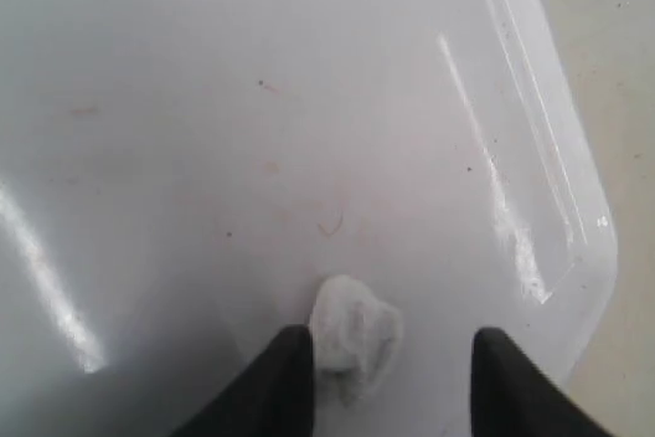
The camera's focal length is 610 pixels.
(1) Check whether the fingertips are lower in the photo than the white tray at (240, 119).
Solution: yes
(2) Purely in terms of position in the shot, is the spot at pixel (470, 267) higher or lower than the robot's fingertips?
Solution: higher
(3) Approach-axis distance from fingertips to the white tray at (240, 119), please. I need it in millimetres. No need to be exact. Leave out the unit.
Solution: 32
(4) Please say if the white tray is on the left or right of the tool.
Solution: left
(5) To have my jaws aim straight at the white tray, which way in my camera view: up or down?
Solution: up
